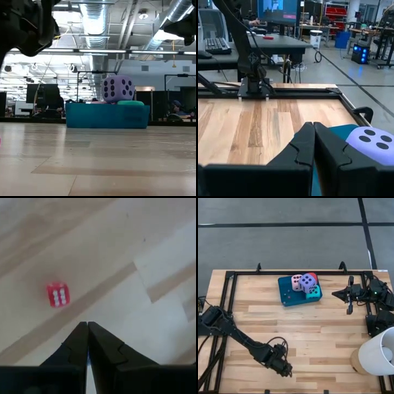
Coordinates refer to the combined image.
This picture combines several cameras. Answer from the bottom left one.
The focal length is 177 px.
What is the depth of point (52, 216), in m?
0.11
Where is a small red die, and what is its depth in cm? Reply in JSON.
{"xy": [58, 295], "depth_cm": 11.5}
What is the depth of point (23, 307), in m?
0.12
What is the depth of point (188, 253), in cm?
14.3
